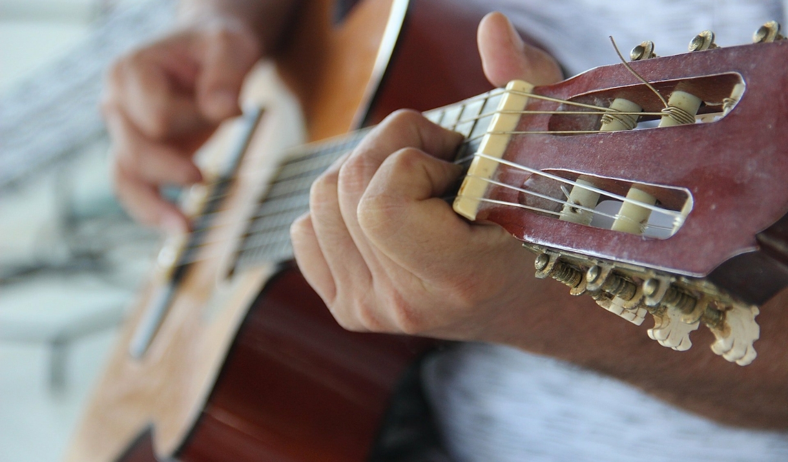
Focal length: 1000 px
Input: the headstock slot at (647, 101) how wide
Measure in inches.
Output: Close to 0.7 inches.
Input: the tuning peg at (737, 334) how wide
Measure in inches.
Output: Close to 0.7 inches.
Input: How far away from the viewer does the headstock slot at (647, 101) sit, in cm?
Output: It's roughly 37.4 centimetres from the lens.
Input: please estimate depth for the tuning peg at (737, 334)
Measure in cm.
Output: 34.1 centimetres, roughly.
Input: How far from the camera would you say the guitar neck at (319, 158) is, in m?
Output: Around 0.568 metres.
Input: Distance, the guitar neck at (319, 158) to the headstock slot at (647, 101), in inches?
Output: Approximately 9.4 inches.
